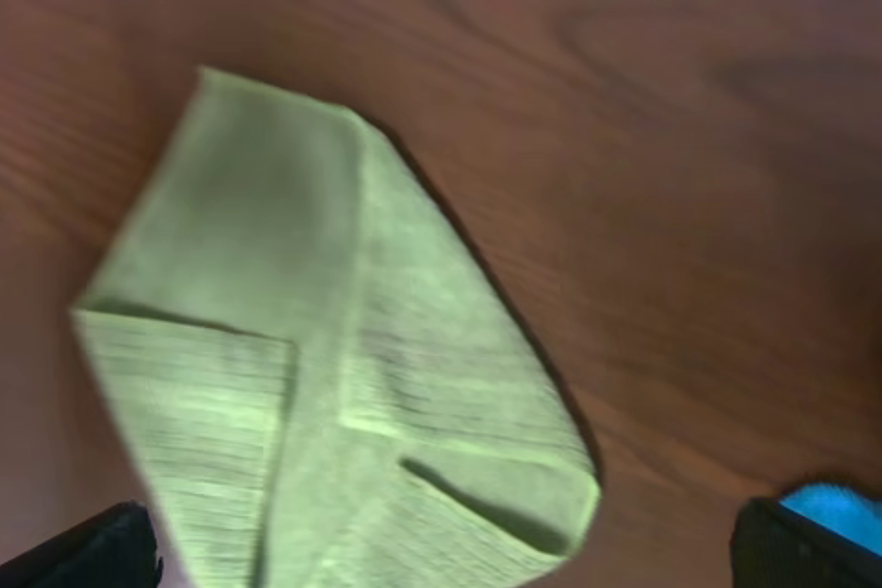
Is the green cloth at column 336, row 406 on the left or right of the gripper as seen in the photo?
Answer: left
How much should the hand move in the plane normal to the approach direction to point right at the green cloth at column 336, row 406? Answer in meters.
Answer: left: 0.055, down: 0.101
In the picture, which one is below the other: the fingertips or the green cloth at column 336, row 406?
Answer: the fingertips
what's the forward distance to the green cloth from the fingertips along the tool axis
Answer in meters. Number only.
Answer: 0.205
